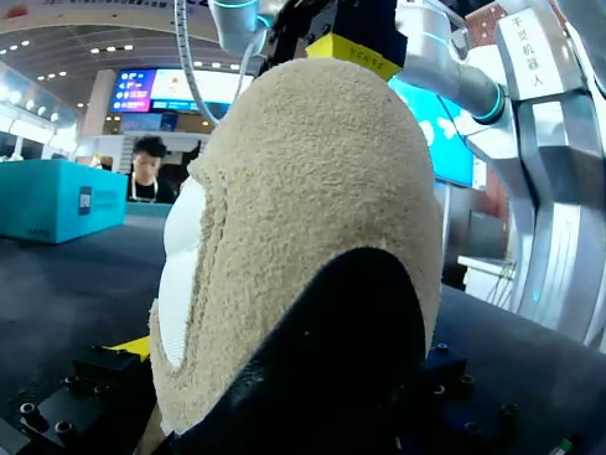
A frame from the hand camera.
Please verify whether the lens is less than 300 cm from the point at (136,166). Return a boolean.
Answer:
True
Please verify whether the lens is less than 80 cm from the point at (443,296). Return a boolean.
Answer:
True
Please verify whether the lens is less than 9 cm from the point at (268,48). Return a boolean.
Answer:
False
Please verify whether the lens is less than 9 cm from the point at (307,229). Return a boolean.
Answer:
True
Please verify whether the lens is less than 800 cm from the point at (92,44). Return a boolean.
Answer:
True
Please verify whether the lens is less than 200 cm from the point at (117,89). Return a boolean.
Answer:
False
